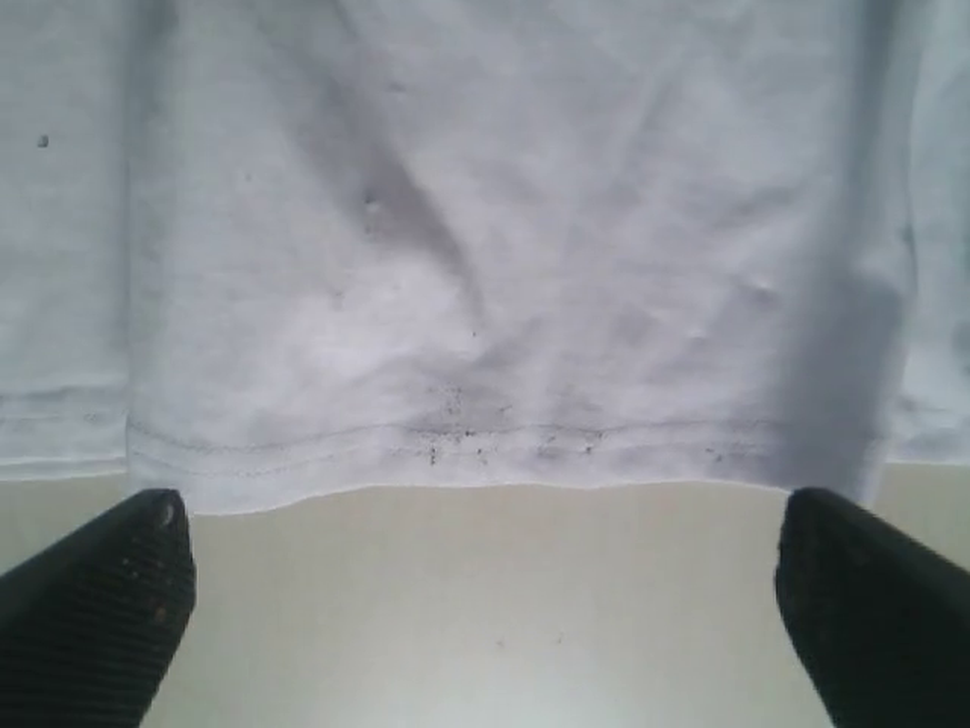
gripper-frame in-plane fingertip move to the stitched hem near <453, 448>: Left: 0.009 meters, down: 0.040 meters.
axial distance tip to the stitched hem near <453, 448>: 0.104 meters.
